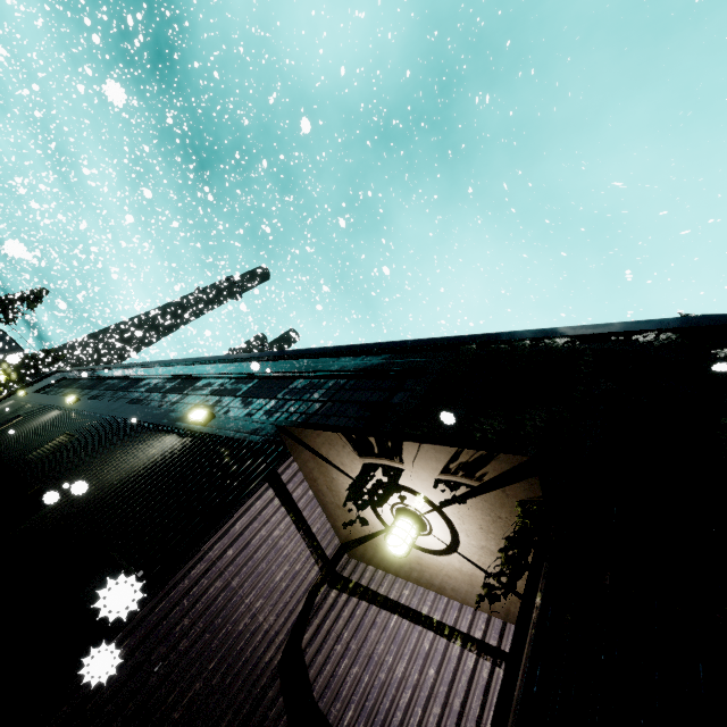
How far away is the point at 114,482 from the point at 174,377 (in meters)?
5.57

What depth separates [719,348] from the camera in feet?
11.6

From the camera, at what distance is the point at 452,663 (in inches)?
151

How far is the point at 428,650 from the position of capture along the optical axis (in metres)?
4.02

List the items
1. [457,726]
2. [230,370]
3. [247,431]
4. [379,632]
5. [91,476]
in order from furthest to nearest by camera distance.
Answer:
1. [230,370]
2. [91,476]
3. [247,431]
4. [379,632]
5. [457,726]

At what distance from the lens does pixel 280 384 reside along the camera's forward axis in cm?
750

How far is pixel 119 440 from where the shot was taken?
7547 millimetres

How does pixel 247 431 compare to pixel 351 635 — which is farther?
pixel 247 431

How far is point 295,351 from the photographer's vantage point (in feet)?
26.6

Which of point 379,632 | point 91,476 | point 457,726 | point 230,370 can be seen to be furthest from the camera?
point 230,370

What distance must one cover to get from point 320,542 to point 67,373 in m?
21.9

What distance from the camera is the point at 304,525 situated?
190 inches

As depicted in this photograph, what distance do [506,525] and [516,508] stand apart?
0.40m

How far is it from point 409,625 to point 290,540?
174cm

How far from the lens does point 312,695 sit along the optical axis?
4031 millimetres

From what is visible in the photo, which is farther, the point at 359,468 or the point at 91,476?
the point at 91,476

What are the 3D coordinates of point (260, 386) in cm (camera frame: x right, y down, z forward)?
(-220, 50, 779)

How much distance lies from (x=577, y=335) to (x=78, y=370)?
22.9m

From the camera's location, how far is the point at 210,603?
3.81 metres

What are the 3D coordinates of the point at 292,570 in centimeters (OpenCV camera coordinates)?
(-91, 265, 465)

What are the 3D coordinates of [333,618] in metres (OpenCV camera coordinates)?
(-0.39, 3.31, 4.71)

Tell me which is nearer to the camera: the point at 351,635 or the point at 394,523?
the point at 394,523

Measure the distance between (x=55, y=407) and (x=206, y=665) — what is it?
43.6 ft
